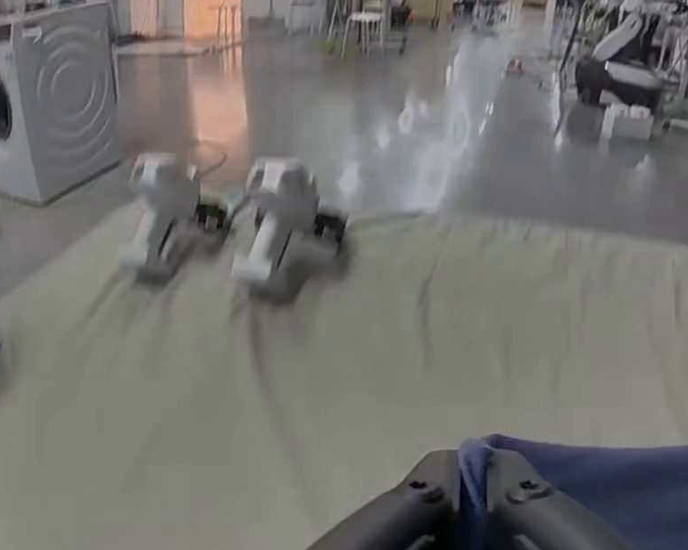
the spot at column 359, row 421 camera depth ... 55.9 cm
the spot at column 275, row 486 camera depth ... 49.0 cm
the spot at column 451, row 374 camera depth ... 60.9 cm
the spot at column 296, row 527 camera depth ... 45.0 cm
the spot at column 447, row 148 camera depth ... 279.4 cm
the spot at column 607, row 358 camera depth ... 60.1 cm
